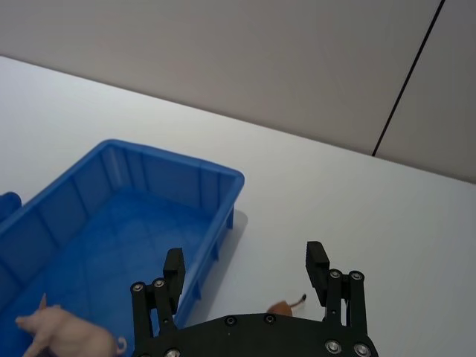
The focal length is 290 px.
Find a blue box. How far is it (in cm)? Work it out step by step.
Location: (98, 232)
Opposite edges: (121, 141), (121, 335)
Size in pixels = 335 - 141 = 194 px
Actual size ~ 20.4 cm
Distance = focal length * actual size / size in pixels = 290 * 20.4 / 194 = 30.5 cm
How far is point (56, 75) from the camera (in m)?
0.620
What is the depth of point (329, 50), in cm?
41.2
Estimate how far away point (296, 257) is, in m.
0.324
